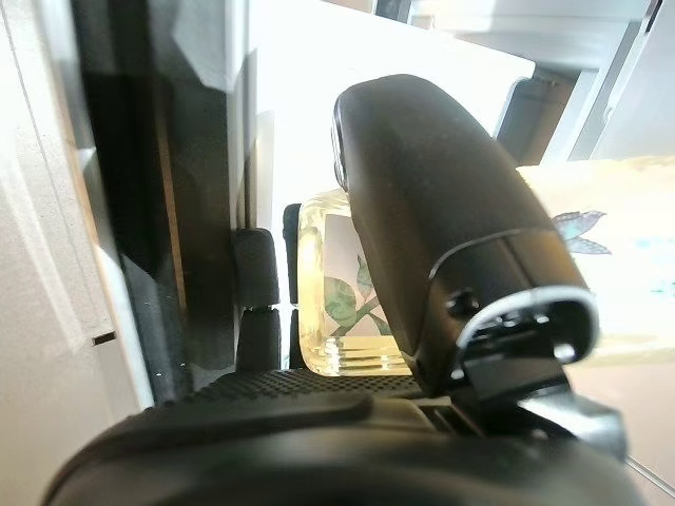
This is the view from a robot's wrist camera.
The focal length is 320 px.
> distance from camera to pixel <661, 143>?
25.6 cm.
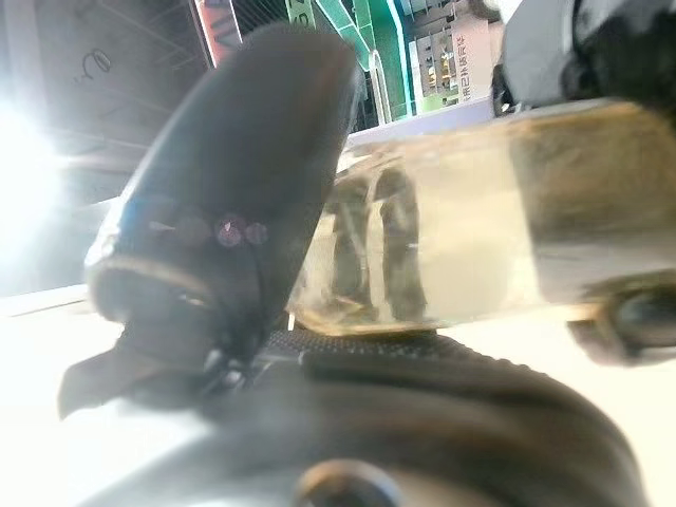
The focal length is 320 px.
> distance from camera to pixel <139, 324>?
6.0 cm.
